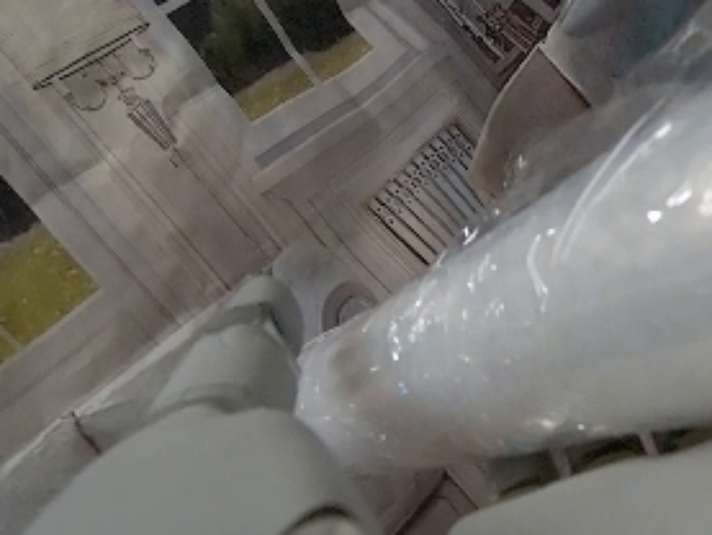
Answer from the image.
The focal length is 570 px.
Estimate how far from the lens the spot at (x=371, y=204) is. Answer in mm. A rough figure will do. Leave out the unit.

625

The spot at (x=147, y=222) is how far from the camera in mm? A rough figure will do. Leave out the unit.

591

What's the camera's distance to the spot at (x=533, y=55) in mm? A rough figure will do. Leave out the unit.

671

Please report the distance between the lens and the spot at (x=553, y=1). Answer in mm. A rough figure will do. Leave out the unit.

681

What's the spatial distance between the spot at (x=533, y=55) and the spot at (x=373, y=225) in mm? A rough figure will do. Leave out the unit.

275

